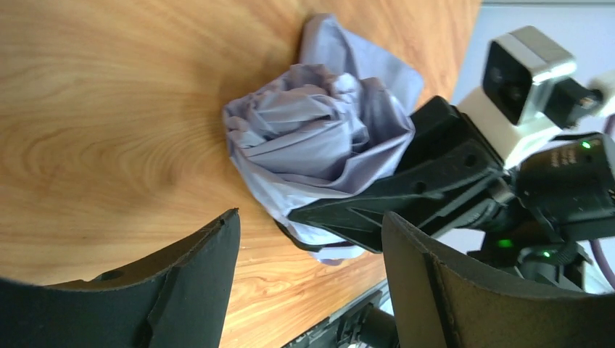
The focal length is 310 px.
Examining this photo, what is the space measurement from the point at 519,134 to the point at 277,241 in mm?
185

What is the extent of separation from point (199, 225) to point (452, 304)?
0.472ft

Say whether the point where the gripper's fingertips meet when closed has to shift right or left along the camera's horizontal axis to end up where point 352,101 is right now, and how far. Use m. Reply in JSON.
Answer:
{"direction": "right", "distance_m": 0.022}

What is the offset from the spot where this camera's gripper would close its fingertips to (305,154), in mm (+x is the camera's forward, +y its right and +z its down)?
(7, -2, -29)

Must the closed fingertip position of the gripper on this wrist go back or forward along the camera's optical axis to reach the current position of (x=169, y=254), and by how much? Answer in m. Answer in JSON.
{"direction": "back", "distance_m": 0.060}

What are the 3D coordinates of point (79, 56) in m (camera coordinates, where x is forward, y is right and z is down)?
(0.109, -0.082, -0.043)

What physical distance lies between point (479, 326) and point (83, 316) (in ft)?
0.236

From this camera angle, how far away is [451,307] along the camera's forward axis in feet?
0.245

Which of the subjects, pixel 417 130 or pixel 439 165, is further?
pixel 417 130

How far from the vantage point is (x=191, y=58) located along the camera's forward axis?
146mm

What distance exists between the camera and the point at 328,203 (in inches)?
7.35

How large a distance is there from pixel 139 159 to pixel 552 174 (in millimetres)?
257

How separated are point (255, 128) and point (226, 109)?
23 mm

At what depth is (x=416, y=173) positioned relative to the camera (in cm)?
18.6

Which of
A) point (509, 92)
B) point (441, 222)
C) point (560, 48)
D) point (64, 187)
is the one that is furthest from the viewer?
point (441, 222)

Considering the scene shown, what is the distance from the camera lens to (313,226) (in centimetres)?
20.3

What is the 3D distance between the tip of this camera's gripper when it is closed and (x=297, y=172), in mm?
25

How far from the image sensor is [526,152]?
0.619ft

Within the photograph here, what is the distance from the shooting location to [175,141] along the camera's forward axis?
5.95 inches

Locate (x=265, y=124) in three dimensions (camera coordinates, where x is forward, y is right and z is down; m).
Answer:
(0.148, -0.023, -0.025)

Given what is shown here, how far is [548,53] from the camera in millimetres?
162

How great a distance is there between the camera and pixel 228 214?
0.130m

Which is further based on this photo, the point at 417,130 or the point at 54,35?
the point at 417,130

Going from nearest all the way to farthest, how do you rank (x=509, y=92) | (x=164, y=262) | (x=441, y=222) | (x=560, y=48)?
1. (x=164, y=262)
2. (x=560, y=48)
3. (x=509, y=92)
4. (x=441, y=222)

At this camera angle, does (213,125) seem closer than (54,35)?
No

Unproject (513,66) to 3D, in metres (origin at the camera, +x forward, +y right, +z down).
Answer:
(0.172, 0.111, -0.062)

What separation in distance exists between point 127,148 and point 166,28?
54 millimetres
